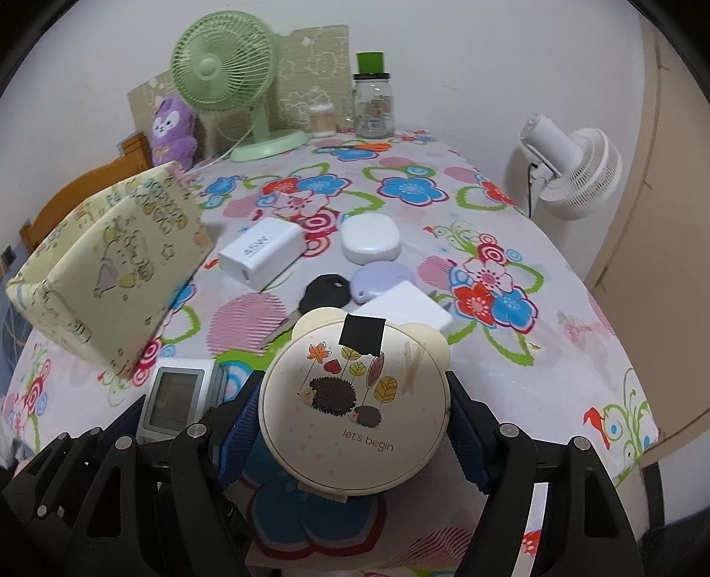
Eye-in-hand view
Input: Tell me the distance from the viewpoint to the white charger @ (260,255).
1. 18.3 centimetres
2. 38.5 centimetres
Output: 1
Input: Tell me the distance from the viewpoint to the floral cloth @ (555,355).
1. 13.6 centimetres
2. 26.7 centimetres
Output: 1
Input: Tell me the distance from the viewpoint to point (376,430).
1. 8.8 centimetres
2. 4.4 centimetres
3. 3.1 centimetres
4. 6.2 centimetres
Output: 1
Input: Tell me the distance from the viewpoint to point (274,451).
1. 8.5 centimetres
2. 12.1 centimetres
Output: 1
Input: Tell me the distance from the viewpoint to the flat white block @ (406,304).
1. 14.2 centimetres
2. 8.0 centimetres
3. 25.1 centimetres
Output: 1
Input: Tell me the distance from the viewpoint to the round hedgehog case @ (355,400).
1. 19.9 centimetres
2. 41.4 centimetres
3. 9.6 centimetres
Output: 3
